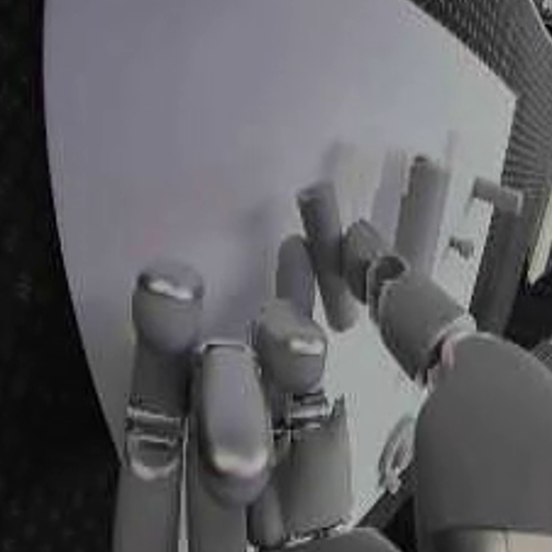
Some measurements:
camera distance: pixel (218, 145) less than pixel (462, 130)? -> yes
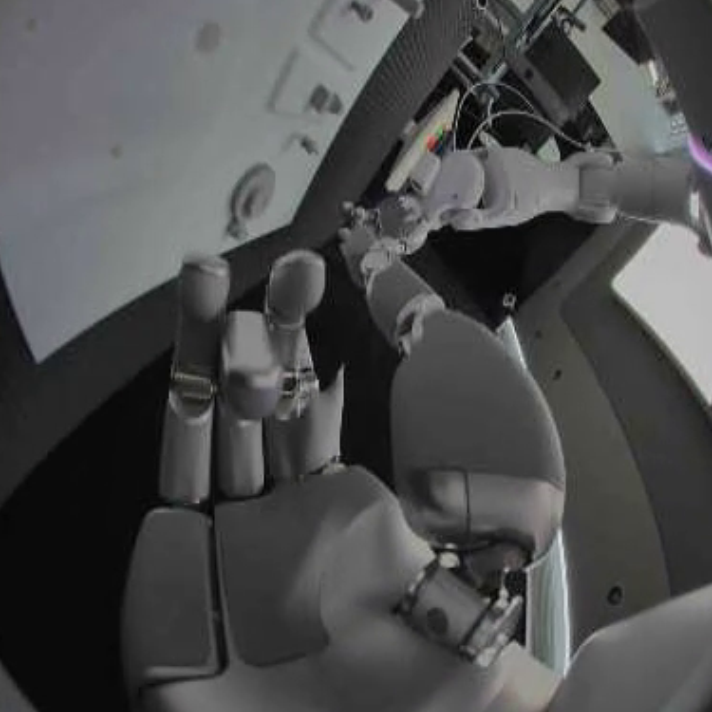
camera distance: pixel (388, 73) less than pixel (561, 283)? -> yes
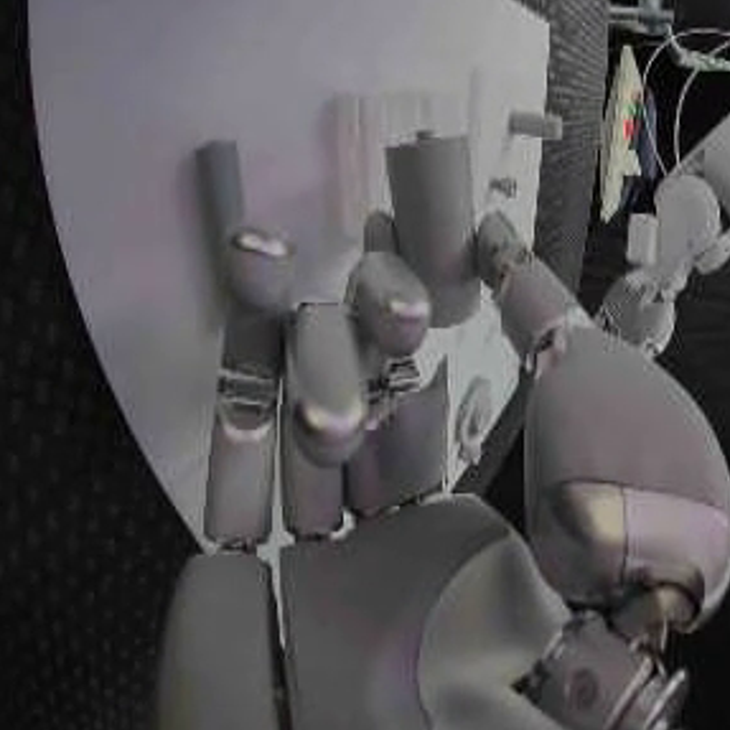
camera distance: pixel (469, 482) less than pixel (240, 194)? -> no
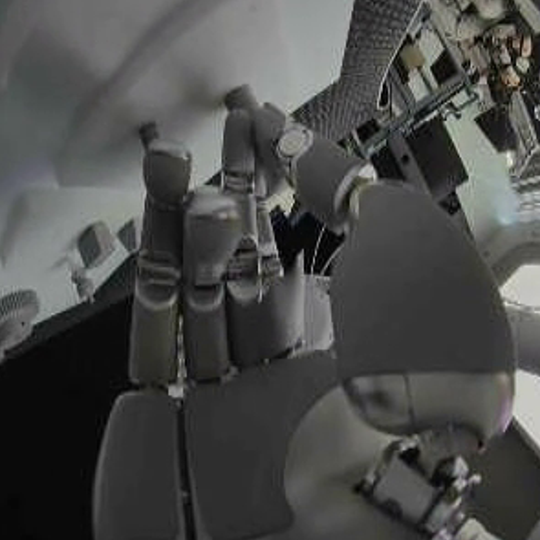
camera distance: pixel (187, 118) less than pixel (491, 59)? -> yes
